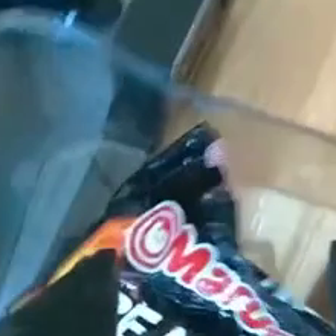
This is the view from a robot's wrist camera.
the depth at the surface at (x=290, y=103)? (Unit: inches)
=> It's about 9 in away.
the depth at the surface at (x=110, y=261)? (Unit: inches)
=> It's about 4 in away.
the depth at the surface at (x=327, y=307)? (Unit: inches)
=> It's about 8 in away.
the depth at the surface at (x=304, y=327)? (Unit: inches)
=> It's about 6 in away.
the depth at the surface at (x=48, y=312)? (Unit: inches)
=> It's about 3 in away.
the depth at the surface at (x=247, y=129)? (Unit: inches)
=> It's about 9 in away.
